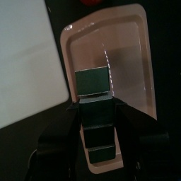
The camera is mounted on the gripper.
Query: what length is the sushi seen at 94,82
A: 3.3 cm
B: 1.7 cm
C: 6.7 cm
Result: A
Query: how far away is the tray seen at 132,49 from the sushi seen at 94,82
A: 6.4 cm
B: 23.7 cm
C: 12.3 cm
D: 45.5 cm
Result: C
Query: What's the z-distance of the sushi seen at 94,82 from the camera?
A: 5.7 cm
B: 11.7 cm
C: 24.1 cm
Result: B
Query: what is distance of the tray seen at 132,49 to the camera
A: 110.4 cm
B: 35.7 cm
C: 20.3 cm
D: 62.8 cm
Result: C
